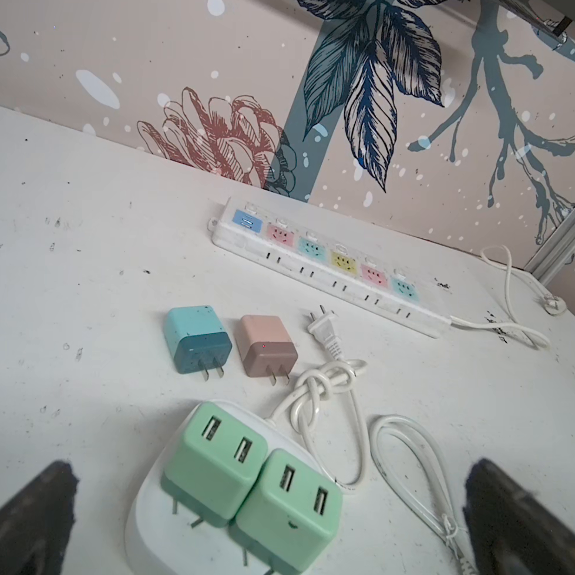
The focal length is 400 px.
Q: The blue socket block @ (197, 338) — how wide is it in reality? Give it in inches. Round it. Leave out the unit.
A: 2
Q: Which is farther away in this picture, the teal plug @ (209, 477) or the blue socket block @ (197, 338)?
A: blue socket block
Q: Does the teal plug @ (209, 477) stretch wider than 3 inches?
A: No
